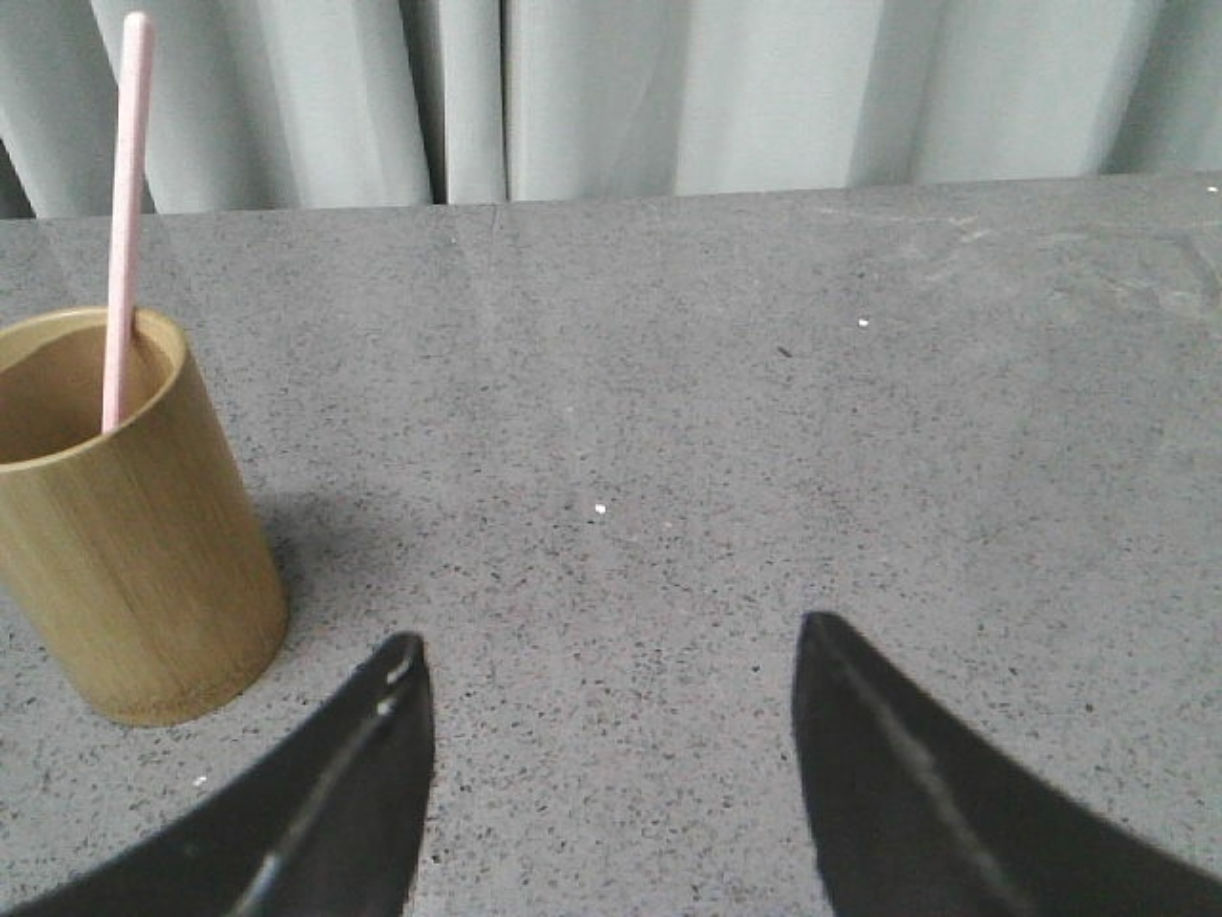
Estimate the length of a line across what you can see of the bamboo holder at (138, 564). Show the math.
Real size ~ 14.7 cm
Edge pixels: (39, 318), (193, 717)
Size in pixels = sqrt((193 - 39)**2 + (717 - 318)**2) = 428 px
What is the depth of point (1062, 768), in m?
0.322
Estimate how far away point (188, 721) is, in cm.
34.3
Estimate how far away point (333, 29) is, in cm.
57.5
